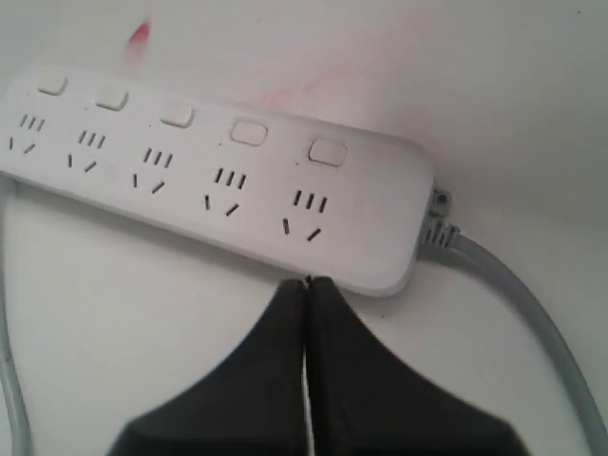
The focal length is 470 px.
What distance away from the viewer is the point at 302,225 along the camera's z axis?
0.203 metres

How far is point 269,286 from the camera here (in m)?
0.230

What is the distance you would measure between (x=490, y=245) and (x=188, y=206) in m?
0.141

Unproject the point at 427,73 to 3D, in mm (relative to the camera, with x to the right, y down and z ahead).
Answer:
(66, -71, 249)

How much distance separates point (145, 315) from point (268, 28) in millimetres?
176

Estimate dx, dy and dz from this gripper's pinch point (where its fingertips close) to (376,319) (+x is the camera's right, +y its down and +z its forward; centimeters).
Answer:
(3.3, 2.0, 9.6)

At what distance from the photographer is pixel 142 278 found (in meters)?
0.245

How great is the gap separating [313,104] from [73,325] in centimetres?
17.2

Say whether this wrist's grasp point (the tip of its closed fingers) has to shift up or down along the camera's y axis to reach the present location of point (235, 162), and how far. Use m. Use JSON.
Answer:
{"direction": "up", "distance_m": 0.053}

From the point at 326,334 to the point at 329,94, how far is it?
19.1 cm

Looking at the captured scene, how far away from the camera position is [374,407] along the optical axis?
61mm

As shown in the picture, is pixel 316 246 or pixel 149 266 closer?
pixel 316 246

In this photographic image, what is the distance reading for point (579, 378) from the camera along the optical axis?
18.9cm

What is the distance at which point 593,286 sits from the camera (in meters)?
0.203

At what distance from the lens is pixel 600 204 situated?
0.212 metres

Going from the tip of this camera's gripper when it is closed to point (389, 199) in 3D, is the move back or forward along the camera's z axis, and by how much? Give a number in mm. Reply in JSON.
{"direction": "forward", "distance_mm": 81}

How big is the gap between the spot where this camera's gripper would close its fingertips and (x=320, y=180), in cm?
9.9

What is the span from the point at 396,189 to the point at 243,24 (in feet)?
0.498

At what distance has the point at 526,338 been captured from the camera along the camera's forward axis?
0.202 meters

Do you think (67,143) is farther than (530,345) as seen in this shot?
Yes

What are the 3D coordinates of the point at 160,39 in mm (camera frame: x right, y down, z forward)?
(-89, -105, 294)

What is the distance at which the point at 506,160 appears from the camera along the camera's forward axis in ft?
0.744

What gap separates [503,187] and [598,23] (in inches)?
3.91

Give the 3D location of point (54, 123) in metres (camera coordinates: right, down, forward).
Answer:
(-0.133, -0.045, 0.253)

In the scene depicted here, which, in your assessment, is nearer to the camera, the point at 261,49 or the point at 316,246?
the point at 316,246
